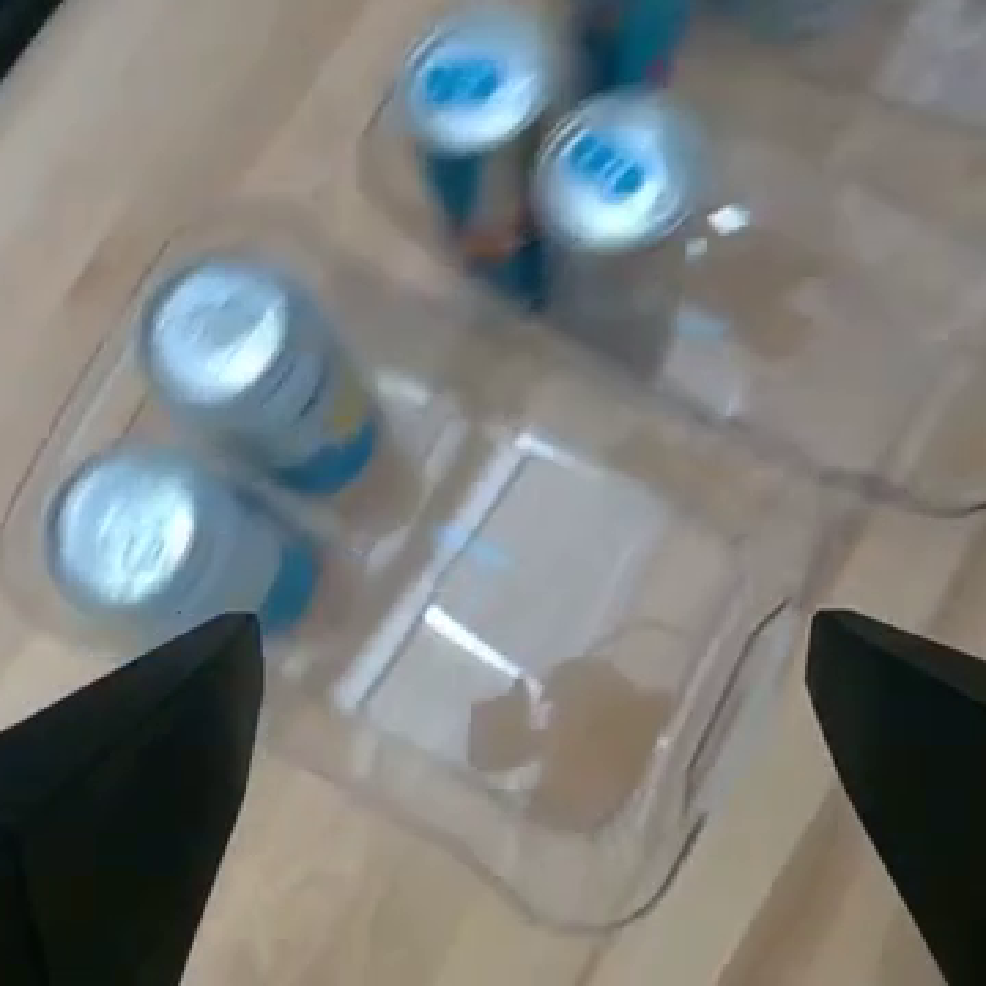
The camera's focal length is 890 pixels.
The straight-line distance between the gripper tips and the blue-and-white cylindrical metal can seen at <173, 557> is 19.4 cm.
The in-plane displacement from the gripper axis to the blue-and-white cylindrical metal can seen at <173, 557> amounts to 9.8 cm left and 5.6 cm down.
